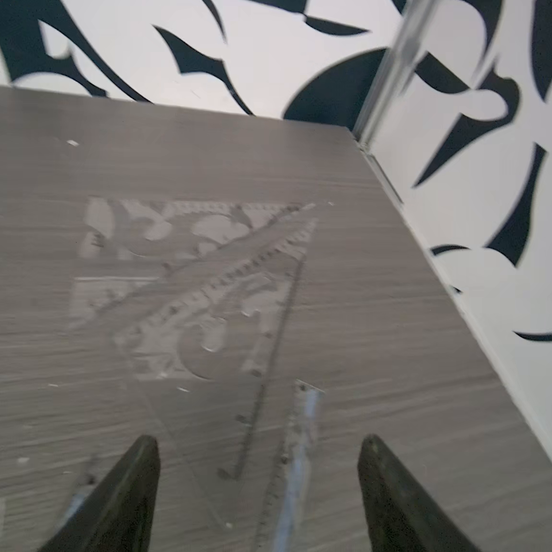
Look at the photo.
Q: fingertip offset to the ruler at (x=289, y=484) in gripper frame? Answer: Right by 11 mm, down by 117 mm, forward by 62 mm
